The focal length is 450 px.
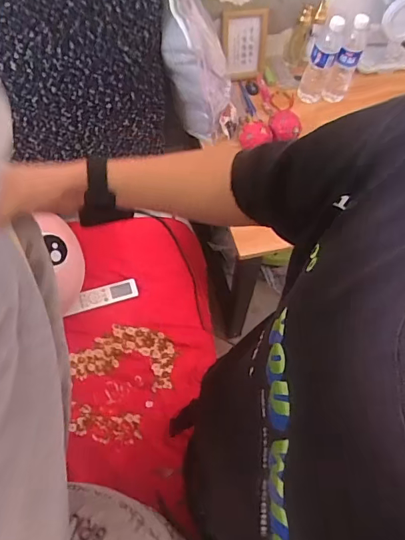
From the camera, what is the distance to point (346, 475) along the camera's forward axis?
0.691ft

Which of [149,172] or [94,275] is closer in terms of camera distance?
[149,172]

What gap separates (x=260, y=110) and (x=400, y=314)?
3.628ft

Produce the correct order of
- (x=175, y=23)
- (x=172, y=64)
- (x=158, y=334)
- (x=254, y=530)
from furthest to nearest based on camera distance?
(x=158, y=334) > (x=172, y=64) > (x=175, y=23) > (x=254, y=530)

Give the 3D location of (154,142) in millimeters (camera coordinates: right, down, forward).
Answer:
(-113, -303, 1055)

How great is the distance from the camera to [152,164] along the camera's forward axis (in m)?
0.514

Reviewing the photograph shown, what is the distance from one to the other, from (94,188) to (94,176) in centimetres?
1.4

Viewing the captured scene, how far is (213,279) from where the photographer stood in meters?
1.598

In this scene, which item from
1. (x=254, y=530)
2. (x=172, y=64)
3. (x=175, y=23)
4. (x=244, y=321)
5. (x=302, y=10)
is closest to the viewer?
(x=254, y=530)

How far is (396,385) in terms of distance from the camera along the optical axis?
0.204 m

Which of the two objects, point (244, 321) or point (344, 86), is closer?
point (344, 86)

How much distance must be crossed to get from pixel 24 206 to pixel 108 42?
517 millimetres

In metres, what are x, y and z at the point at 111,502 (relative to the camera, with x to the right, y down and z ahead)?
(-0.123, 0.315, 0.609)

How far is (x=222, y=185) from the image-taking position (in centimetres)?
51.9

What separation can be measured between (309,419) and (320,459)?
0.097 feet

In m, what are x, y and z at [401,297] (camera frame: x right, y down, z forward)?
(0.100, 0.014, 0.226)

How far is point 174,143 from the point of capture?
134.1 centimetres

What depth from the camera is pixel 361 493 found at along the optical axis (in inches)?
7.83

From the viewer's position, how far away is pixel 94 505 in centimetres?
58.9

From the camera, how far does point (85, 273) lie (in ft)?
3.601

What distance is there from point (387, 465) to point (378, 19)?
4.543 ft

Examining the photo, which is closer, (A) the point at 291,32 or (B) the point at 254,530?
(B) the point at 254,530

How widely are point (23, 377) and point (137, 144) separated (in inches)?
28.23
